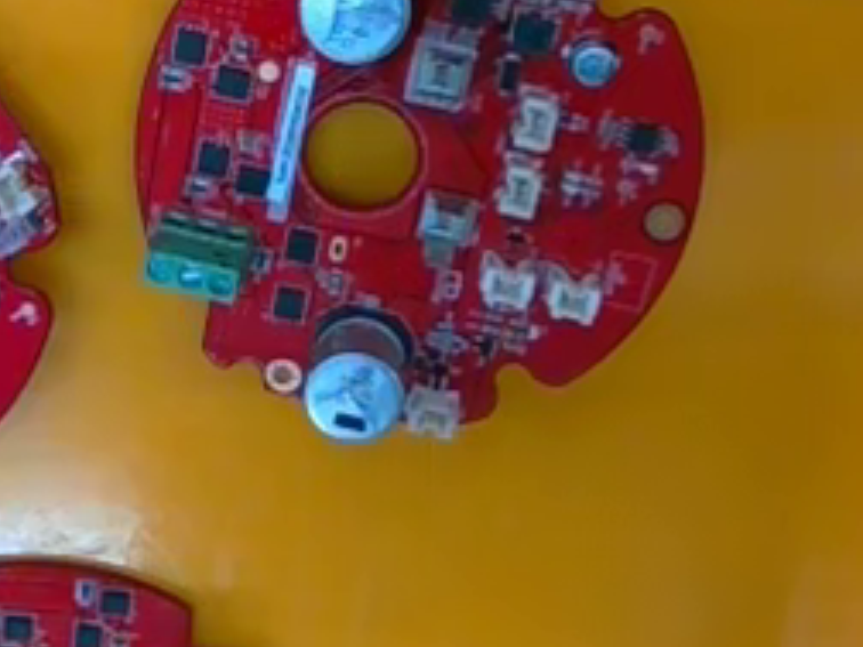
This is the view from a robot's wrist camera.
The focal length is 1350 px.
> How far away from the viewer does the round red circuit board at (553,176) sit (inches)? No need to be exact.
8
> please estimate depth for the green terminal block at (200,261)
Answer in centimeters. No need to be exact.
22
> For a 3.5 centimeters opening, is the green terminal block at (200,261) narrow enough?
Yes.
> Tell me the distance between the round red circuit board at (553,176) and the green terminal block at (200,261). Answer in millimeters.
58
